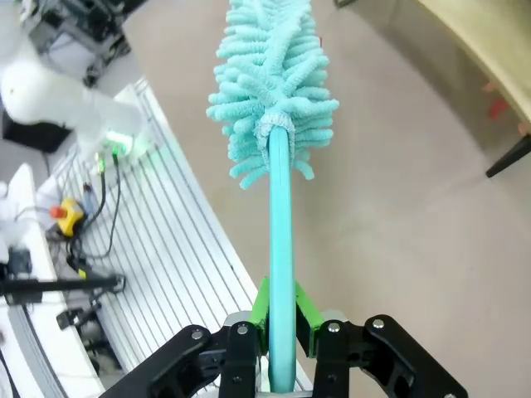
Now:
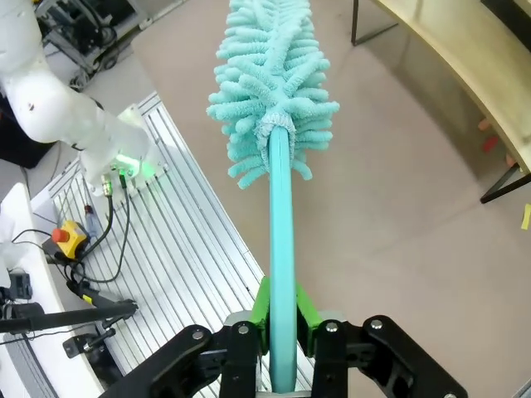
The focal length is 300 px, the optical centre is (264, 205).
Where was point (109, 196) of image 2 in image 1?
[101, 173]
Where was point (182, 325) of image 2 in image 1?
[168, 304]
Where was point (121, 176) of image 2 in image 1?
[114, 154]
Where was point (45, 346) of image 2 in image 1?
[41, 320]
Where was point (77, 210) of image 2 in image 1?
[77, 188]
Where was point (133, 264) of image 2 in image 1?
[125, 240]
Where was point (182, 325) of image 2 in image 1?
[169, 305]
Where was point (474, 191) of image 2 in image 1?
[479, 164]
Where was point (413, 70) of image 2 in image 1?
[406, 29]
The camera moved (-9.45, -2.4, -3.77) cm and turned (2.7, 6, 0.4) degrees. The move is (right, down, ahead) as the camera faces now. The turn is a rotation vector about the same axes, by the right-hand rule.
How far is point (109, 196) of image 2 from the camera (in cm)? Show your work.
In image 1: (101, 173)
Lens distortion: too large to triangulate
Depth ≈ 66.1 cm
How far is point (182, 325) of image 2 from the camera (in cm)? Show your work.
In image 1: (169, 305)
Lens distortion: too large to triangulate
Depth ≈ 63.8 cm
